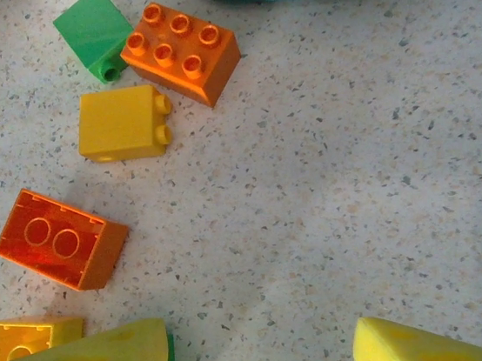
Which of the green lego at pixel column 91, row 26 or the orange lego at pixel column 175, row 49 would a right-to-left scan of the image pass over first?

the orange lego

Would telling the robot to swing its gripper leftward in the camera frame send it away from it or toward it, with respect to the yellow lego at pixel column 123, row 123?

toward it

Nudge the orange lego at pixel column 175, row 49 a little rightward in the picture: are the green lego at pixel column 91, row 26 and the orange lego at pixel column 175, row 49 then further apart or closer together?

further apart

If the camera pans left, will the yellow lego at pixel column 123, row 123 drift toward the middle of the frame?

yes

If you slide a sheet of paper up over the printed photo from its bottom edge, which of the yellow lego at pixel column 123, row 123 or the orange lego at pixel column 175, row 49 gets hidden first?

the yellow lego

